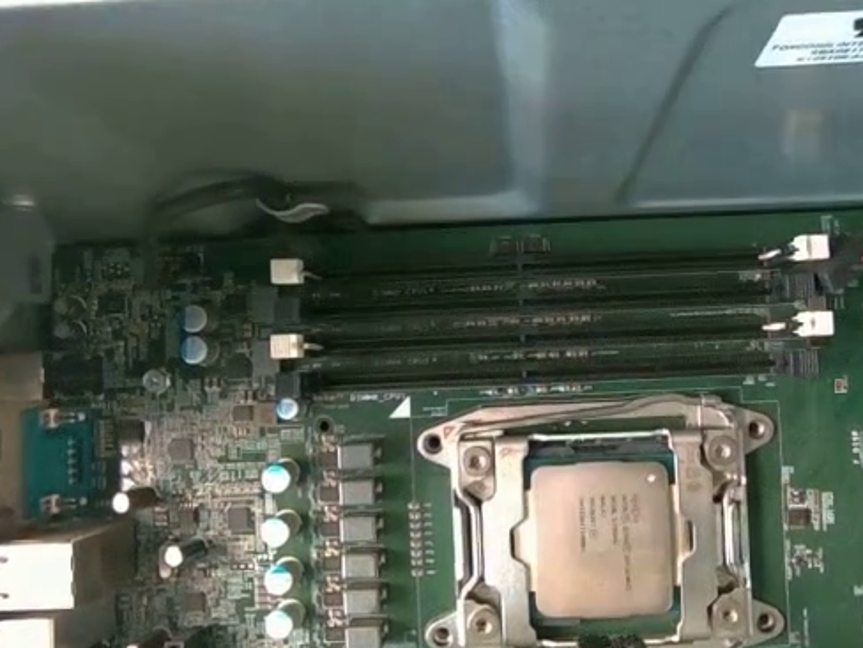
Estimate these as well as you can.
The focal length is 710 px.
The span of the chip near (600,514) from edge to edge is 1.5 inches.
The range from the camera to the chip near (600,514) is 7.7 inches.
